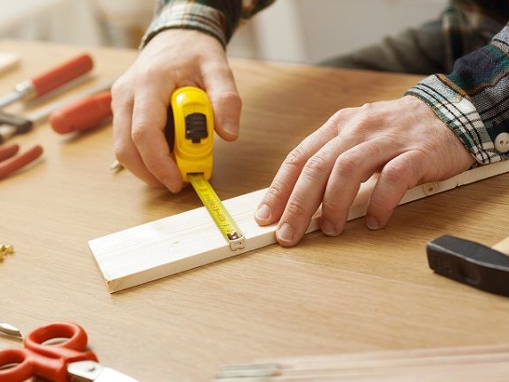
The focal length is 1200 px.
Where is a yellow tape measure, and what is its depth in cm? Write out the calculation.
Pixel: (199, 157)
Endpoints: (180, 89), (231, 249)
Span in the image = sqrt((231 - 180)**2 + (249 - 89)**2) = 168 px
Real span ~ 15.0 cm
Depth = focal length * real span / span in the image = 1200 * 15.0 / 168 = 107.1 cm
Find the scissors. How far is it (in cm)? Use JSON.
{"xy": [55, 363], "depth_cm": 85.9}
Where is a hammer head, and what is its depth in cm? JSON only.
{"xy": [483, 268], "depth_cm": 85.7}
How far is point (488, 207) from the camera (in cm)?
96.7
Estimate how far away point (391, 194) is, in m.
0.961
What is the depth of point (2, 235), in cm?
108.4
